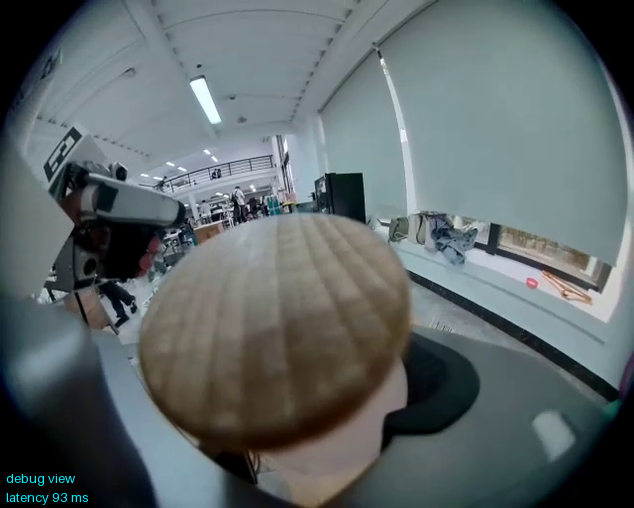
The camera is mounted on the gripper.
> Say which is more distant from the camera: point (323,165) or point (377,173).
point (323,165)
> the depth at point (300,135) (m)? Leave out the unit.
3.08
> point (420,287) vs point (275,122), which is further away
point (275,122)
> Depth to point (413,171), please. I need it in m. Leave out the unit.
1.23
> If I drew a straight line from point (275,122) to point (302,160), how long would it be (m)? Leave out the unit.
1.24
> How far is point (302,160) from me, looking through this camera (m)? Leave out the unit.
3.47
